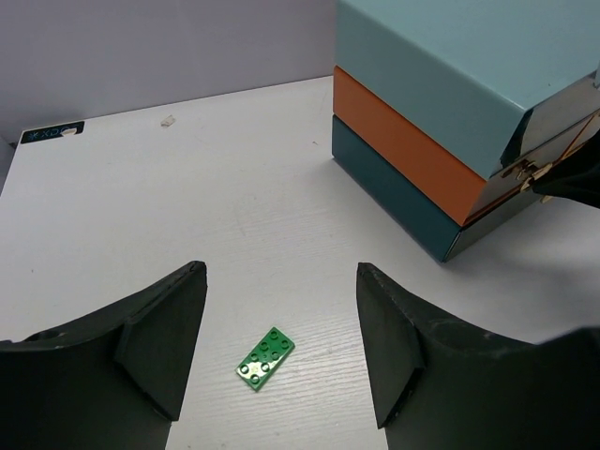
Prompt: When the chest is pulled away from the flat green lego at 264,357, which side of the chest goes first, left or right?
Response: right

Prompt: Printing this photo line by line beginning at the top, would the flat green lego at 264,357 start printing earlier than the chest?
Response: no

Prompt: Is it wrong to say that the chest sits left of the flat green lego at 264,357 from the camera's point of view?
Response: yes

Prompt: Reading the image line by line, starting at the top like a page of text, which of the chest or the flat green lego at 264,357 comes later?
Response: the flat green lego

